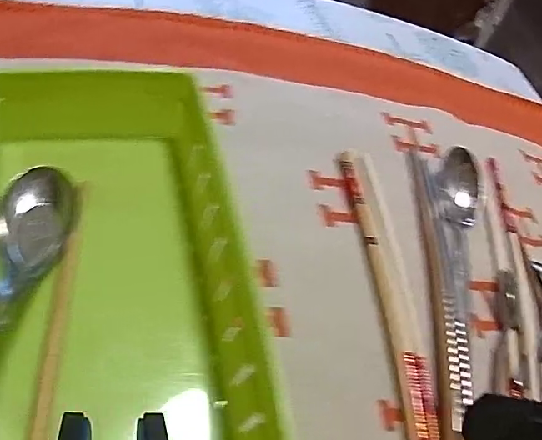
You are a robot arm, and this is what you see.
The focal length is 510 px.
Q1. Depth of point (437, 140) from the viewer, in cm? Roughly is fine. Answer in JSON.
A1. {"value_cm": 41}

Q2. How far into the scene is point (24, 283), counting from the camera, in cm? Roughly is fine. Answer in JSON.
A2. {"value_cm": 20}

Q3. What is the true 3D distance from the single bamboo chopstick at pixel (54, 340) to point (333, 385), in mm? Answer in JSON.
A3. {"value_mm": 133}

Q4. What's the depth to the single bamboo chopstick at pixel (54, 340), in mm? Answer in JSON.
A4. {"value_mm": 201}

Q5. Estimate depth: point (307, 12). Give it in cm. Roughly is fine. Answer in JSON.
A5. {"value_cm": 51}

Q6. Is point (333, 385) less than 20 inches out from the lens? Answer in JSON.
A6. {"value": true}

